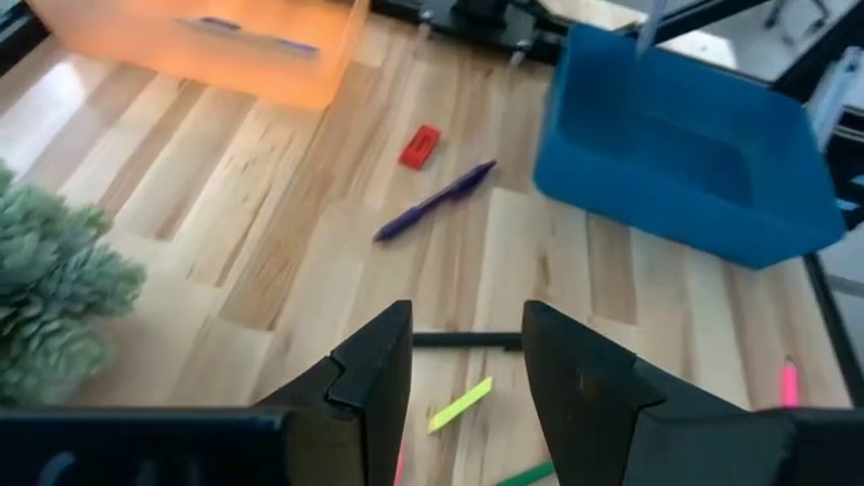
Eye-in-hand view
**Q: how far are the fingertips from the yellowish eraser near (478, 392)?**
18.4 cm

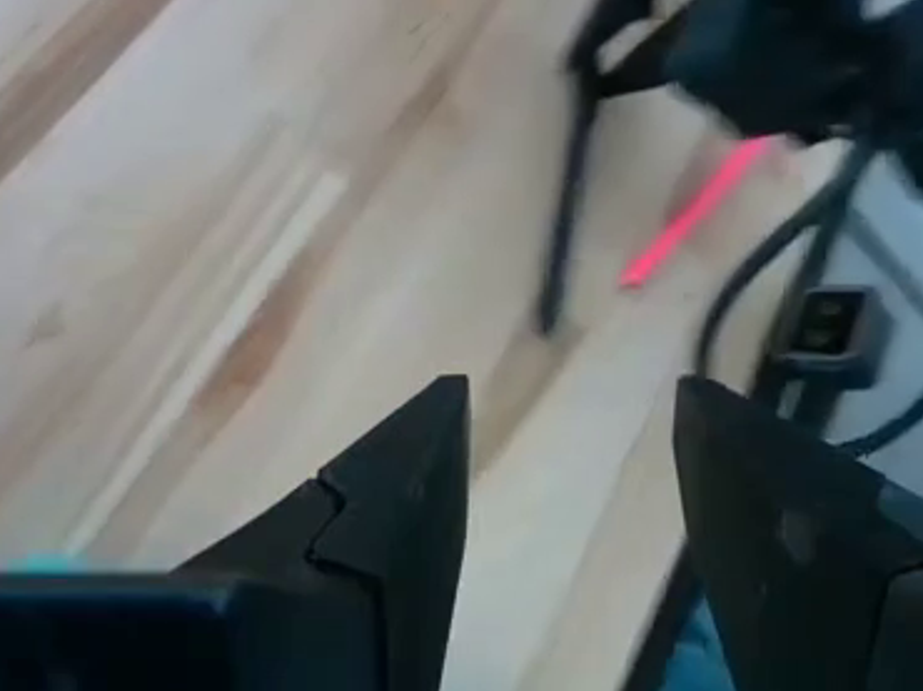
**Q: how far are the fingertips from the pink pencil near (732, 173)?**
34.2 cm

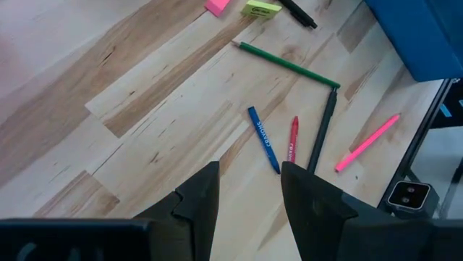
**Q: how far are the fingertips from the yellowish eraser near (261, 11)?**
25.9 cm

